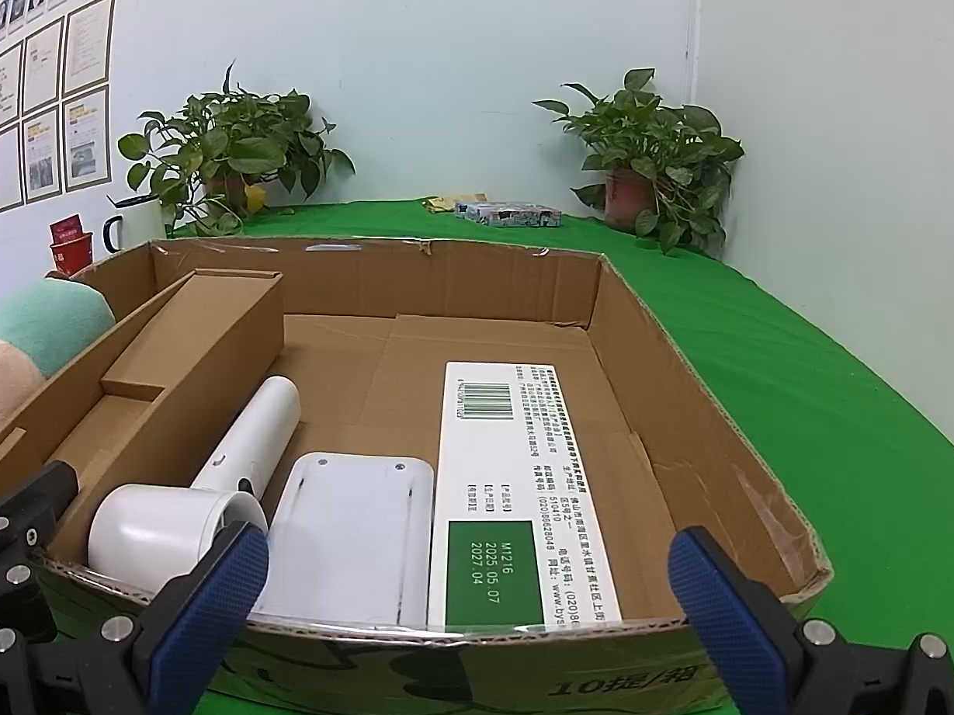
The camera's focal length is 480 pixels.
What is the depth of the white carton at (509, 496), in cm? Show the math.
Actual size ≈ 5.6 cm
Edge pixels: (435, 496), (591, 496)
Apparent size = 591 − 435 = 156 px
Depth = focal length × actual size ÷ apparent size = 480 × 5.6 ÷ 156 = 17.2 cm
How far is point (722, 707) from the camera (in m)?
0.12
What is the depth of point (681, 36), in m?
0.81
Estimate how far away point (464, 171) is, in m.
1.00
